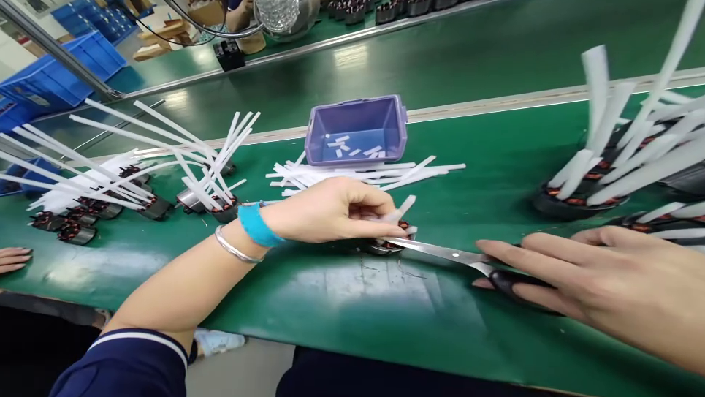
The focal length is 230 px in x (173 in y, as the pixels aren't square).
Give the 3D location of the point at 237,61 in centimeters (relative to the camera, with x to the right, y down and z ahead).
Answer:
(-32.4, -52.6, 61.8)

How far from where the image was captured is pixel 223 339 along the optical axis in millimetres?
732

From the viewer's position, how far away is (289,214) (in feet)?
0.596

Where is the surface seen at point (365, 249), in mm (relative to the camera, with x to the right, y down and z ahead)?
(12, 79, 286)

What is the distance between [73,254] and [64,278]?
2.38 inches

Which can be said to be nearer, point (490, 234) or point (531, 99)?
point (490, 234)

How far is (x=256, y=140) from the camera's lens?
407mm

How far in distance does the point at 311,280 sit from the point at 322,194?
150 millimetres

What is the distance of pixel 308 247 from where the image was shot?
0.966ft

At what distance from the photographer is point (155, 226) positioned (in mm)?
306

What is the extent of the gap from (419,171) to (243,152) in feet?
0.952

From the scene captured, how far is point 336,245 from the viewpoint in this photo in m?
0.291

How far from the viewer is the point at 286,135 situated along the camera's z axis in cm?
43.6

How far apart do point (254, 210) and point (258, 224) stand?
0.021 meters

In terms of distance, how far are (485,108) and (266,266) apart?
1.398 feet

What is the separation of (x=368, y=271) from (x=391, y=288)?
2.8 centimetres

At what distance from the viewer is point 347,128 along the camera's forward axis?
1.337ft

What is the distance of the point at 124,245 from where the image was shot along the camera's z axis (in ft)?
0.928

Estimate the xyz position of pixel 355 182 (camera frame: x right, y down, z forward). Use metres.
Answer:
(0.000, -0.017, 0.199)
